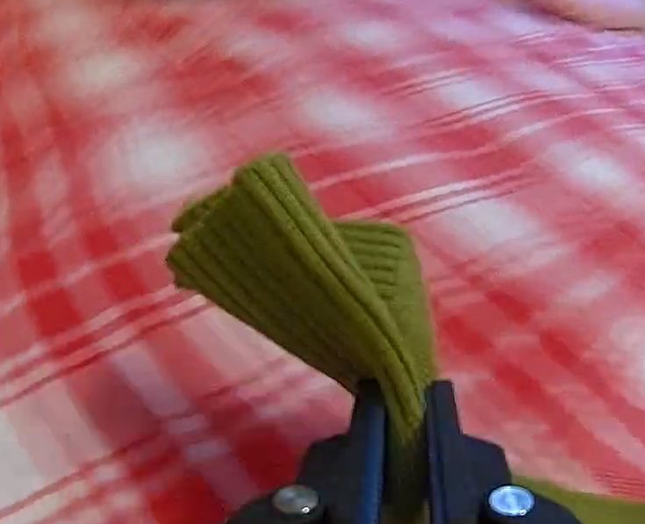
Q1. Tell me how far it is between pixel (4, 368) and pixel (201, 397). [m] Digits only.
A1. 0.09

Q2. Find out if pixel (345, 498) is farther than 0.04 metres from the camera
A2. Yes

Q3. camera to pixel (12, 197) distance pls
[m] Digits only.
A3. 0.30

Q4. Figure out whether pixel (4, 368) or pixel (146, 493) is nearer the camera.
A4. pixel (146, 493)

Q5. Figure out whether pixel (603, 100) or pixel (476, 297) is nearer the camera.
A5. pixel (476, 297)

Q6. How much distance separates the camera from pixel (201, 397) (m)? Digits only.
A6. 0.22

